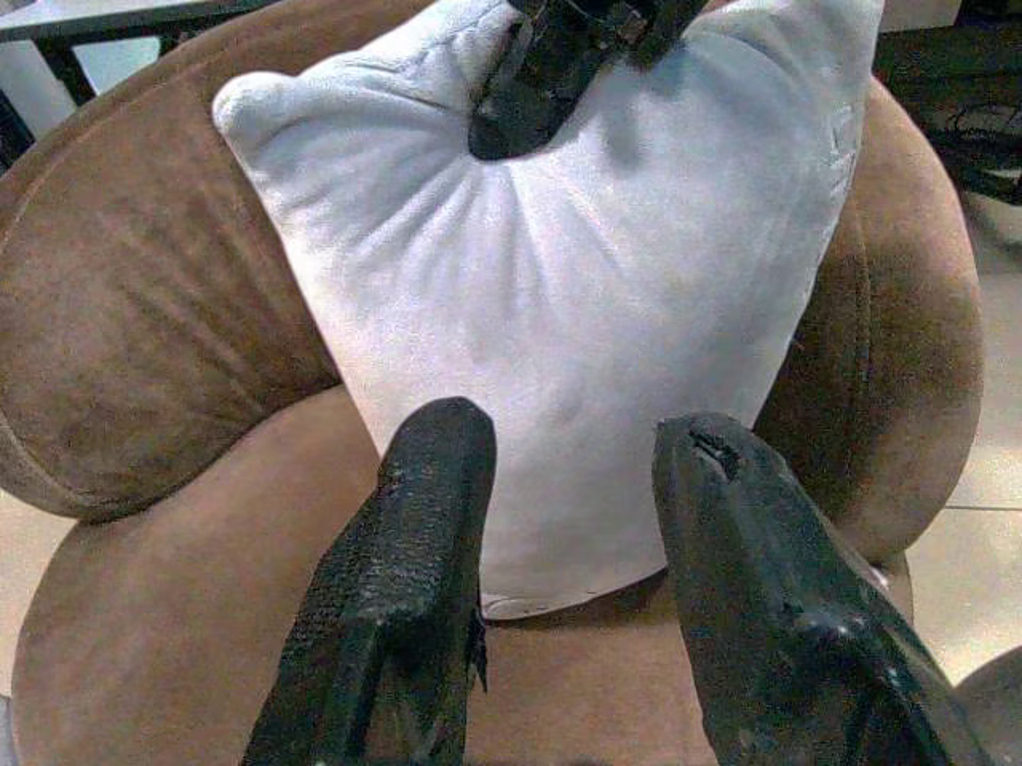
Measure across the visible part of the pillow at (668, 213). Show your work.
True span: about 26.1 cm
Edges: (343, 376), (861, 118)
Apparent span = sqrt((861 - 343)^2 + (376 - 118)^2) = 579 px
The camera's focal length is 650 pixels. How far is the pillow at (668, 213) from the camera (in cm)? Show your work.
Depth = focal length * true span / apparent span = 650 * 26.1 / 579 = 29.3 cm
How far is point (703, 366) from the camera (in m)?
0.299
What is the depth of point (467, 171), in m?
0.267
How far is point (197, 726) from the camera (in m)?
0.466
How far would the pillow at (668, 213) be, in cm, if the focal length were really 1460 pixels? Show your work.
Depth = focal length * true span / apparent span = 1460 * 26.1 / 579 = 65.8 cm
